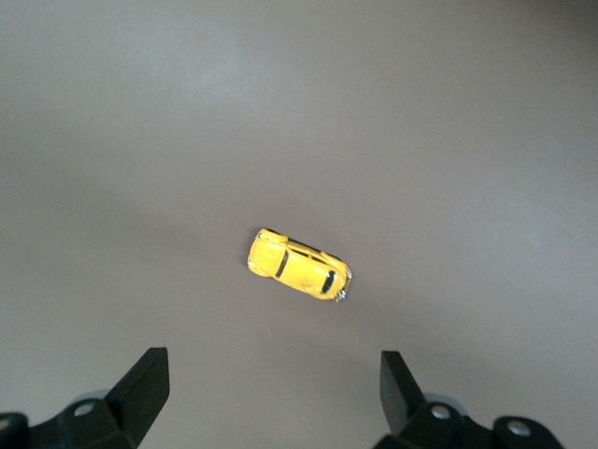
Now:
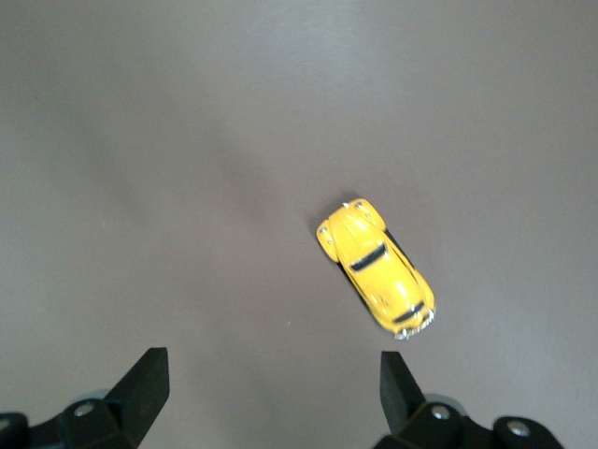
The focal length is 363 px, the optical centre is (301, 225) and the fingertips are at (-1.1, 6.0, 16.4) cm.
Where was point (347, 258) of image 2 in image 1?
[271, 271]
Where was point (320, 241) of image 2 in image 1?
[251, 270]
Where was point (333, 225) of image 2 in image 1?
[253, 257]
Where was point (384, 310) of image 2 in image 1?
[308, 289]
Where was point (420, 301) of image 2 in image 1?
[331, 270]
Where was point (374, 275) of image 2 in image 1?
[290, 273]
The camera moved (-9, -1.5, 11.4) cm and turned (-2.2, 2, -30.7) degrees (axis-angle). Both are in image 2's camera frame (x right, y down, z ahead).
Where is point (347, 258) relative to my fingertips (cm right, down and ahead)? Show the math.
Same point in image 1: (271, 271)
Lens distortion: small
With the camera's turn undone = (271, 271) rotated by (2.2, -2, 30.7) degrees = (243, 233)
Disparity in x = 243 - 347 = -104 px
Pixels from centre = 243 - 301 = -58 px
Depth = (focal length * move right - pixels from centre * move ahead) / disparity = (363 * (-9) - (-58) * 11.4) / (-104) = (-3267 - (-661.2)) / (-104) = -2605.8 / (-104) = 25.1 cm
Right of the camera = (x - centre x) * depth / focal length = (347 - 301) * 25.1 / 363 = 3.2 cm
Down from the camera = (y - centre y) * depth / focal length = (258 - 225) * 25.1 / 363 = 2.3 cm
From the fingertips = (right, down, depth) - fingertips = (3.2, 2.3, 25.1) - (-1.1, 6.0, 16.4) = (4.3, -3.7, 8.7) cm
Between the fingers? no
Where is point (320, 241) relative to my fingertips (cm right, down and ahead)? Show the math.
Same point in image 1: (251, 270)
Lens distortion: small
With the camera's turn undone = (251, 270) rotated by (2.2, -2, 30.7) degrees = (226, 222)
Disparity in x = 226 - 320 = -94 px
Pixels from centre = 226 - 301 = -75 px
Depth = (focal length * move right - pixels from centre * move ahead) / disparity = (363 * (-9) - (-75) * 11.4) / (-94) = (-3267 - (-855)) / (-94) = -2412 / (-94) = 25.7 cm
Right of the camera = (x - centre x) * depth / focal length = (320 - 301) * 25.7 / 363 = 1.3 cm
Down from the camera = (y - centre y) * depth / focal length = (241 - 225) * 25.7 / 363 = 1.1 cm
From the fingertips = (right, down, depth) - fingertips = (1.3, 1.1, 25.7) - (-1.1, 6.0, 16.4) = (2.4, -4.9, 9.3) cm
Between the fingers? no
